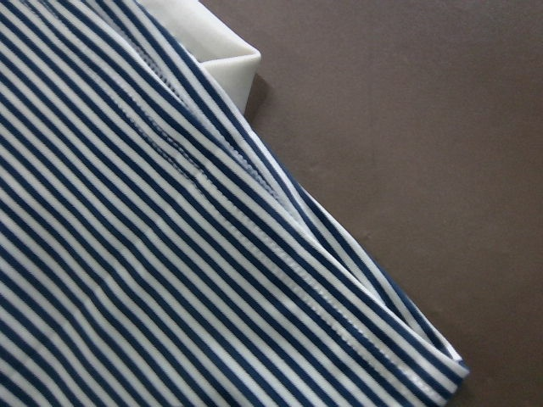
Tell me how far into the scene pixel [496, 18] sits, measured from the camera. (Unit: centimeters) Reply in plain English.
17.1 centimetres.
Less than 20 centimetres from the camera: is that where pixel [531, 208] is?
yes
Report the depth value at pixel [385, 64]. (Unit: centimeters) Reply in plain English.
Roughly 16.9 centimetres.
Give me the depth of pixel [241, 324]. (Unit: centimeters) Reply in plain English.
Close to 15.0 centimetres.
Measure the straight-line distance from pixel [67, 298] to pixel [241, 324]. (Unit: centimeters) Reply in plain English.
Close to 7.0 centimetres.
